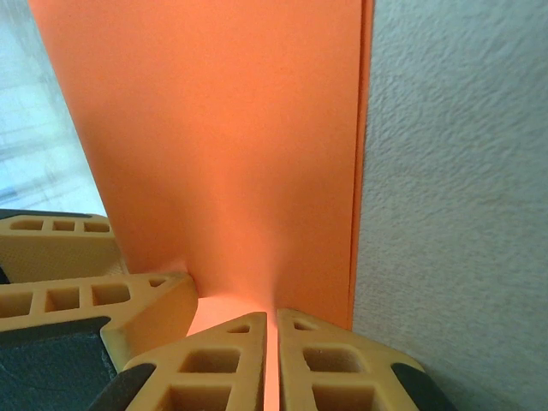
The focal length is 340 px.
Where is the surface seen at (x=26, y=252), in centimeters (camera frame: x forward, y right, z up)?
(12.0, -8.8, -1.8)

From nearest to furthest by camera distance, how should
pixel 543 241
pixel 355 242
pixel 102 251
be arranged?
pixel 543 241, pixel 355 242, pixel 102 251

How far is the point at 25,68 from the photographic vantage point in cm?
19.0

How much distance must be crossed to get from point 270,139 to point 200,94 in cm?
2.1

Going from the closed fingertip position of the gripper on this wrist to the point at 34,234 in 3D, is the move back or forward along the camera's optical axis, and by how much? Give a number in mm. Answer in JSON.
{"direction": "forward", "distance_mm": 27}

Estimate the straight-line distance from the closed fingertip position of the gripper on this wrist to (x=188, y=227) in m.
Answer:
0.038

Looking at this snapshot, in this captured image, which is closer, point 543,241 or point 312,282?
point 543,241

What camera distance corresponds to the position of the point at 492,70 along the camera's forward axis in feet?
0.124

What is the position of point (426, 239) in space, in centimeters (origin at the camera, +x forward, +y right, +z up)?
(5.2, 2.4, -0.6)

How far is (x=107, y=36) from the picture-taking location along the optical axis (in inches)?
3.30

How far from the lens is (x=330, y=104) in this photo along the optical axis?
5.3 centimetres

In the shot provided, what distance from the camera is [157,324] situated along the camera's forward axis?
0.313ft

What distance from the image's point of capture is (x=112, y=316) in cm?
8.5

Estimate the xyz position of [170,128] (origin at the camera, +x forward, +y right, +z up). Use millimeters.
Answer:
(87, -26, 19)

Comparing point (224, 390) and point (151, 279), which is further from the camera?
point (151, 279)

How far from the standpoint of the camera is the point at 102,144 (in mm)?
106

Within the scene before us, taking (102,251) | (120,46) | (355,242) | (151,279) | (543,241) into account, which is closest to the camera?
(543,241)

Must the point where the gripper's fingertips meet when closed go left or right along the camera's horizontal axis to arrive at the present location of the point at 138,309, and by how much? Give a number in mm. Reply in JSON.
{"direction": "left", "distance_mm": 36}

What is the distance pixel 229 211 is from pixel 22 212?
102 mm

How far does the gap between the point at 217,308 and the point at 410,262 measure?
0.078 metres

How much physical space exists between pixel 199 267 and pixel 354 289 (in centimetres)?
5.8

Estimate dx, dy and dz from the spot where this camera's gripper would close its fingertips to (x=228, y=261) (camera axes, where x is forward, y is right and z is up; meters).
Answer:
(0.003, -0.013, 0.017)

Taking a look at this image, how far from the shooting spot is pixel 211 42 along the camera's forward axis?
2.60 inches

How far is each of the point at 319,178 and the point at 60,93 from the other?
0.157m

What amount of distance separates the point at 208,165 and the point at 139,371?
0.047 m

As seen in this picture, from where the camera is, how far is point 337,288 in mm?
71

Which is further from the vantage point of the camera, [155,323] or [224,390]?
[155,323]
